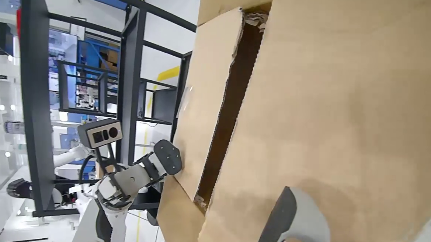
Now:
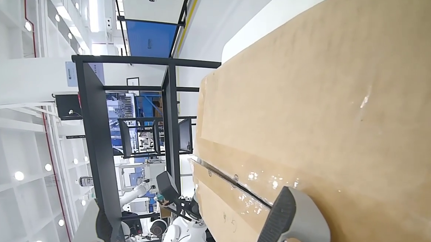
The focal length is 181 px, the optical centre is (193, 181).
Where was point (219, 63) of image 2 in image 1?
[193, 25]
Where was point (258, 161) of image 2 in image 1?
[267, 115]
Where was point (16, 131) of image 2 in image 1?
out of view
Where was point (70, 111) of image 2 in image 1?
out of view
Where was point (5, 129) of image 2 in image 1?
out of view
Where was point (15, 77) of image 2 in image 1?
out of view
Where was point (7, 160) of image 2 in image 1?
out of view
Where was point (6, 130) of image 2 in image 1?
out of view
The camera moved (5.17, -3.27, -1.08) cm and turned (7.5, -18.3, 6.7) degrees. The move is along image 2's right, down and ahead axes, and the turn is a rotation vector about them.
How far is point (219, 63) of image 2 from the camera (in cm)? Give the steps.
Same point in image 1: (193, 25)
Lens distortion: too large to triangulate
Estimated depth: about 72.4 cm
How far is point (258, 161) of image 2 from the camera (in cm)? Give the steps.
Same point in image 1: (267, 115)
Lens distortion: small
Corrected for the turn = (267, 115) rotated by (-7.5, 18.3, -6.7) degrees = (333, 118)
Disparity in x = 333 - 258 = 75 px
Pixels from centre = 333 - 193 = 140 px
Depth = (focal length * move right - pixels from centre * move ahead) / disparity = (181 * 5.17 - 140 * (-1.08)) / 75 = (935.77 - (-151.2)) / 75 = 1086.97 / 75 = 14.5 cm
